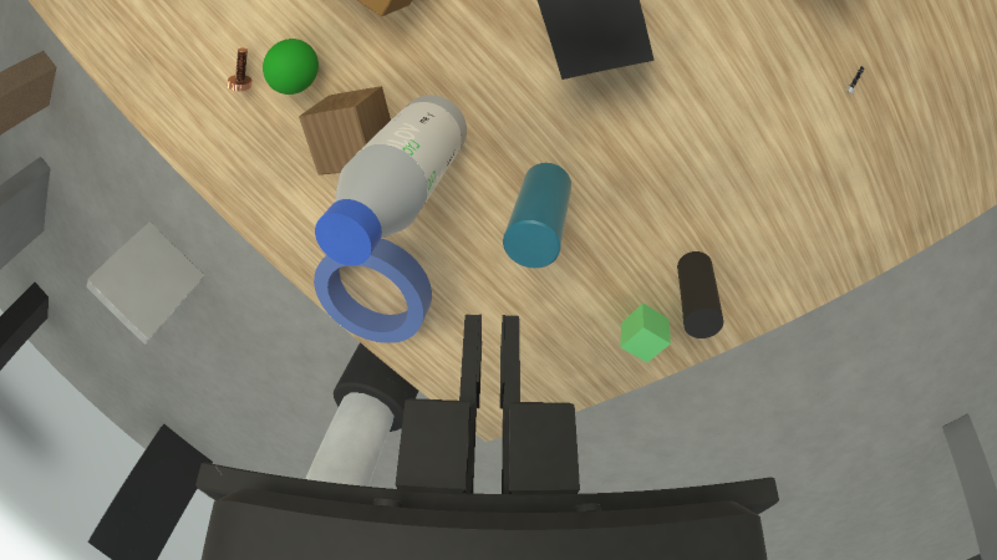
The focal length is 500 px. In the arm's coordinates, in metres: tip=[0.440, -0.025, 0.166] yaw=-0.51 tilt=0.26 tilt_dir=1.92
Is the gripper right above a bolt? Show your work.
Bolt: pixel (855, 80)
Where the gripper would land: (568, 78)
Offset right in the picture ≈ 0.184 m
Offset up in the picture ≈ 0.035 m
Picture right, in the arm's axes = (cos(yaw), sin(yaw)) = (cos(-0.51), sin(-0.51)) = (0.873, -0.488)
Picture up, in the arm's axes = (-sin(yaw), cos(yaw)) = (0.488, 0.873)
Move = offset right × picture right + offset up × picture up = 0.184 × (0.873, -0.488) + 0.035 × (0.488, 0.873) = (0.178, -0.059) m
New position = tip + move = (0.440, -0.025) + (0.178, -0.059) = (0.618, -0.084) m
Distance to move = √(0.178² + (-0.059)²) = 0.188 m
Lined up (within 0.02 m)? 0.188 ≥ 0.02, so no
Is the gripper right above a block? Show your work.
Block: pixel (344, 126)
Where the gripper would land: (568, 78)
Offset right in the picture ≈ -0.135 m
Offset up in the picture ≈ -0.027 m
Picture right, in the arm's axes = (cos(yaw), sin(yaw)) = (cos(-0.51), sin(-0.51)) = (0.873, -0.488)
Picture up, in the arm's axes = (-sin(yaw), cos(yaw)) = (0.488, 0.873)
Move = offset right × picture right + offset up × picture up = -0.135 × (0.873, -0.488) + (-0.027) × (0.488, 0.873) = (-0.131, 0.042) m
New position = tip + move = (0.440, -0.025) + (-0.131, 0.042) = (0.309, 0.017) m
Distance to move = √((-0.131)² + 0.042²) = 0.138 m
Lined up (within 0.02 m)? 0.138 ≥ 0.02, so no
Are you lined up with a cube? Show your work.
Cube: pixel (595, 21)
Where the gripper would land: (568, 78)
Offset right in the picture ≈ 0.014 m
Offset up in the picture ≈ 0.047 m
Picture right, in the arm's axes = (cos(yaw), sin(yaw)) = (cos(-0.51), sin(-0.51)) = (0.873, -0.488)
Picture up, in the arm's axes = (-sin(yaw), cos(yaw)) = (0.488, 0.873)
Move = offset right × picture right + offset up × picture up = 0.014 × (0.873, -0.488) + 0.047 × (0.488, 0.873) = (0.035, 0.034) m
New position = tip + move = (0.440, -0.025) + (0.035, 0.034) = (0.475, 0.009) m
Distance to move = √(0.035² + 0.034²) = 0.049 m
Lined up (within 0.02 m)? 0.049 ≥ 0.02, so no
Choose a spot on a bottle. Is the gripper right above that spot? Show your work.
Bottle: pixel (391, 178)
Where the gripper would land: (568, 78)
Offset right in the picture ≈ -0.077 m
Offset up in the picture ≈ -0.027 m
Picture right, in the arm's axes = (cos(yaw), sin(yaw)) = (cos(-0.51), sin(-0.51)) = (0.873, -0.488)
Picture up, in the arm's axes = (-sin(yaw), cos(yaw)) = (0.488, 0.873)
Move = offset right × picture right + offset up × picture up = -0.077 × (0.873, -0.488) + (-0.027) × (0.488, 0.873) = (-0.080, 0.014) m
New position = tip + move = (0.440, -0.025) + (-0.080, 0.014) = (0.360, -0.011) m
Distance to move = √((-0.080)² + 0.014²) = 0.081 m
Lined up (within 0.02 m)? 0.081 ≥ 0.02, so no
